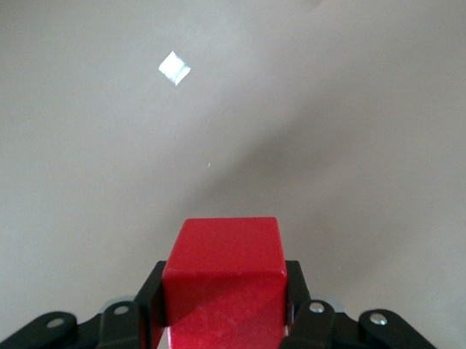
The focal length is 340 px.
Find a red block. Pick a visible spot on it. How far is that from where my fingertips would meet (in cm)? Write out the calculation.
Where the fingertips would meet: pixel (227, 278), depth ≈ 16.4 cm
Red block: pixel (225, 277), depth ≈ 13.0 cm
Forward = object depth - fingertip depth = 13.0 - 16.4 = -3.4 cm
Right of the fingertips ≈ 0.1 cm
Down from the fingertips ≈ -1.3 cm
Total distance = √(forward² + right² + down²) = √((-3.4)² + 0.1² + (-1.3)²) = 3.6 cm
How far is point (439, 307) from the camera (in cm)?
51.0
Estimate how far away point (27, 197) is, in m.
0.42
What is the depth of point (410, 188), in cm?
46.5
